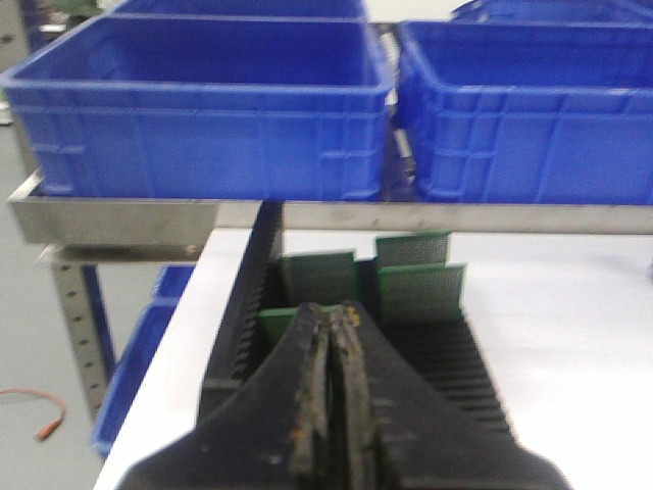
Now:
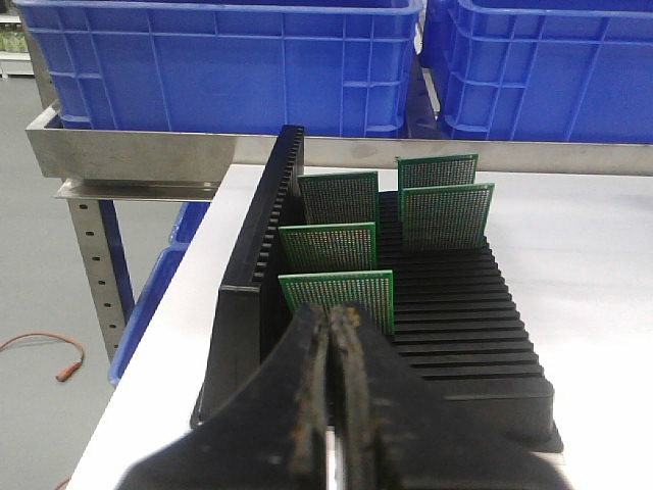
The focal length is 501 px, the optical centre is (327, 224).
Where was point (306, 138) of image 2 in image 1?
[287, 205]
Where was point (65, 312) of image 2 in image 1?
[45, 367]
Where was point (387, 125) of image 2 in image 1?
[364, 189]
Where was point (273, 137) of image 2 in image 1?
[255, 204]
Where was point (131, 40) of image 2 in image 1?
[115, 116]
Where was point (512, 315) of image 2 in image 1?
[486, 395]
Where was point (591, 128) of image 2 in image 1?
[558, 190]
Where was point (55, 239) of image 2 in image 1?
[36, 290]
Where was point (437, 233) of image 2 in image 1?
[412, 309]
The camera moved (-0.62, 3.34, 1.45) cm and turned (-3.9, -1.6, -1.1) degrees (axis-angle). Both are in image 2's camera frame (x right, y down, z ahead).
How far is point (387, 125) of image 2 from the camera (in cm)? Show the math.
Match in image 1: (364, 189)
Lens distortion: small
Without the rotation = (364, 189) rotated by (3.9, 1.6, 1.1) degrees = (379, 155)
Parallax in y = 155 − 125 = 30 px
Pixels from centre = 155 − 224 = -69 px
Depth = (focal length × move down − pixels from centre × move ahead) ÷ parallax = (501 × 3.34 − (-69) × 1.45) ÷ 30 = (1673.34 − (-100.05)) ÷ 30 = 1773.39 ÷ 30 = 59.1 cm
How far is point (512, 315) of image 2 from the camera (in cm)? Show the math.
Match in image 1: (486, 395)
Lens distortion: small
Without the rotation = (486, 395) rotated by (3.9, 1.6, 1.1) degrees = (495, 362)
Parallax in y = 362 − 315 = 47 px
Pixels from centre = 362 − 224 = 138 px
Depth = (focal length × move down − pixels from centre × move ahead) ÷ parallax = (501 × 3.34 − 138 × 1.45) ÷ 47 = (1673.34 − 200.1) ÷ 47 = 1473.24 ÷ 47 = 31.3 cm
